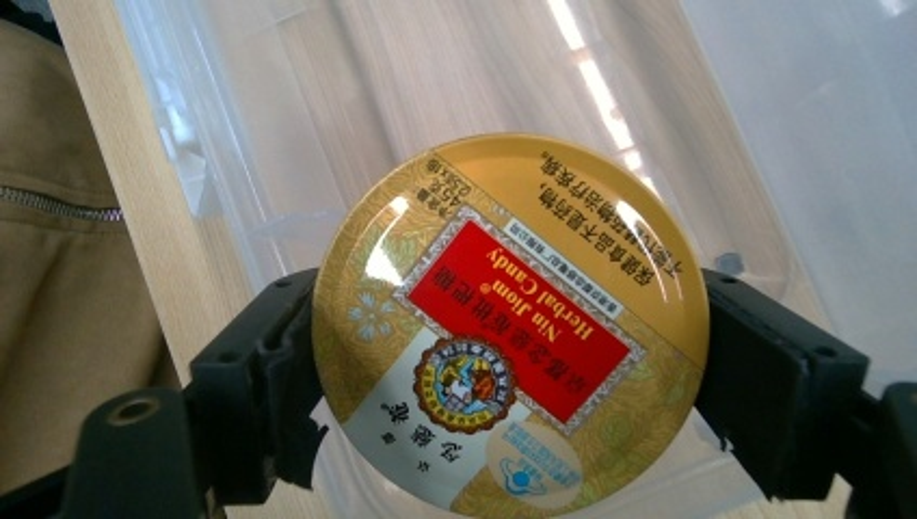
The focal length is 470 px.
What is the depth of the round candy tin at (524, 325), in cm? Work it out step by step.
Physical size ≈ 6.3 cm
Endpoints: (314, 325), (708, 325)
Apparent size = 708 - 314 = 394 px
Distance = focal length × physical size / apparent size = 470 × 6.3 / 394 = 7.5 cm
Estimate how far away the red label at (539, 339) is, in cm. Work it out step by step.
Physical size ≈ 3.2 cm
Endpoints: (437, 257), (597, 386)
Apparent size = √((597 - 437)² + (386 - 257)²) = 206 px
Distance = focal length × physical size / apparent size = 470 × 3.2 / 206 = 7.3 cm
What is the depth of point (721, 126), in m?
0.209
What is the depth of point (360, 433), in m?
0.078
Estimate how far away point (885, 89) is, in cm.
20.8
